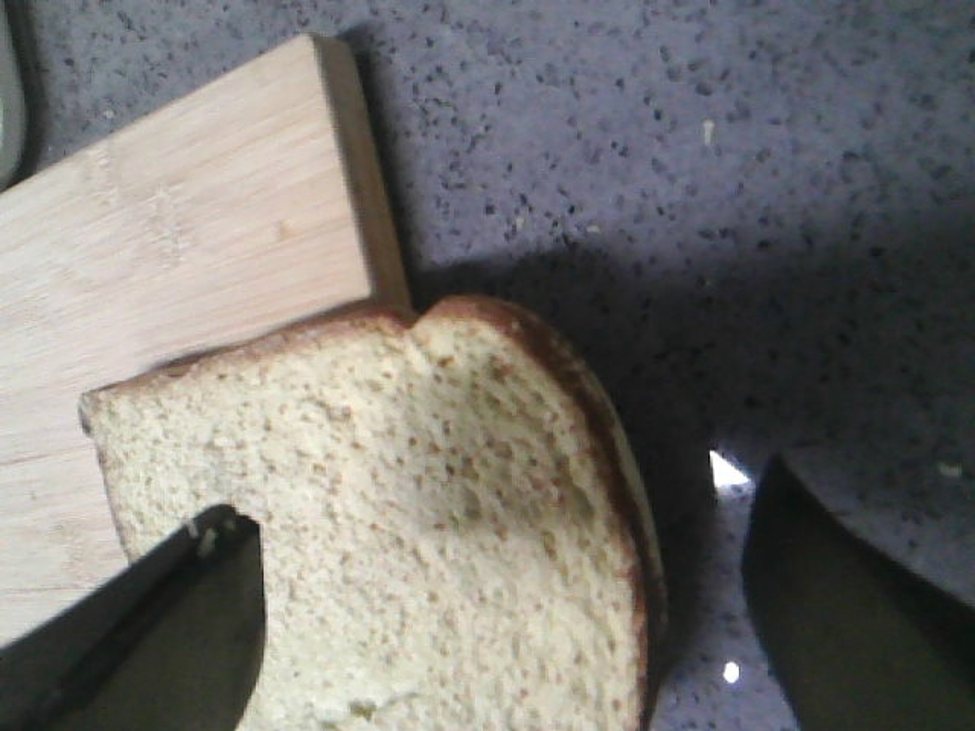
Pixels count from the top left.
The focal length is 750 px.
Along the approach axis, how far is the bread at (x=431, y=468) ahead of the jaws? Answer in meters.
approximately 0.040 m

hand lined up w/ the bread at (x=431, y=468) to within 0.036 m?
yes

